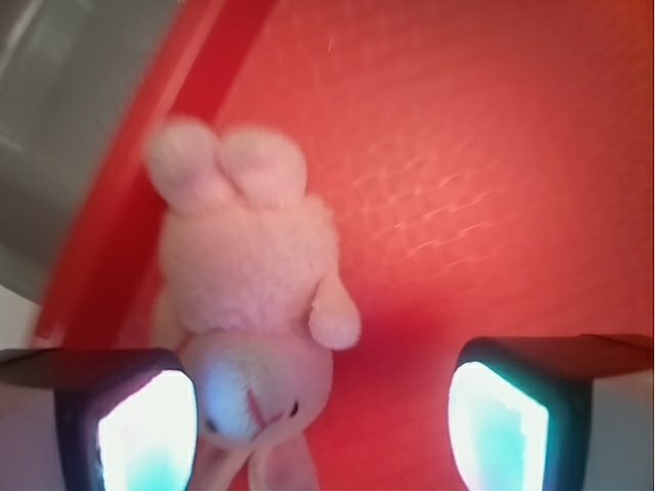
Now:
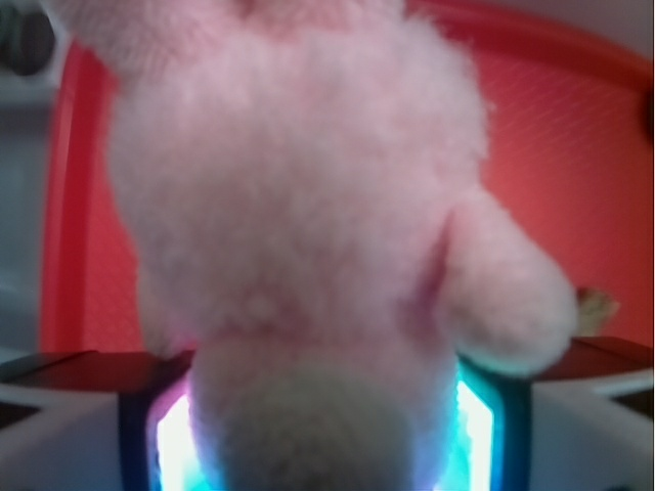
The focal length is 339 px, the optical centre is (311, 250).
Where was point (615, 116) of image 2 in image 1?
out of view
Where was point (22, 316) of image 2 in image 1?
[66, 156]
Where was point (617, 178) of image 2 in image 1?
out of view
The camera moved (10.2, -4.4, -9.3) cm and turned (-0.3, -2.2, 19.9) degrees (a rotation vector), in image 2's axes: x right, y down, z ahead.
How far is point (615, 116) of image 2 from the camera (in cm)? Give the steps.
Match in image 1: out of view, so can't triangulate
Estimated depth ≈ 18.7 cm
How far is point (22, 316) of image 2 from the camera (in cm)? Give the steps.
Match in image 1: (66, 156)
Lens distortion: too large to triangulate
Estimated depth ≈ 19.6 cm
